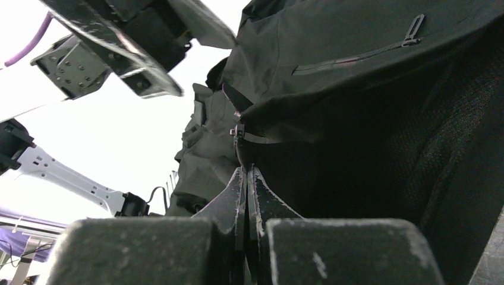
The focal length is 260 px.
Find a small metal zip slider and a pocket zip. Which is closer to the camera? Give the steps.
Small metal zip slider: at (410, 41), depth ≈ 22.0 cm
Pocket zip: at (343, 62), depth ≈ 28.9 cm
Depths: 22.0 < 28.9
Closer to the camera: small metal zip slider
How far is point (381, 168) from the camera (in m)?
0.208
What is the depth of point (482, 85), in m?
0.166
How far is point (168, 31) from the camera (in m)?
0.222
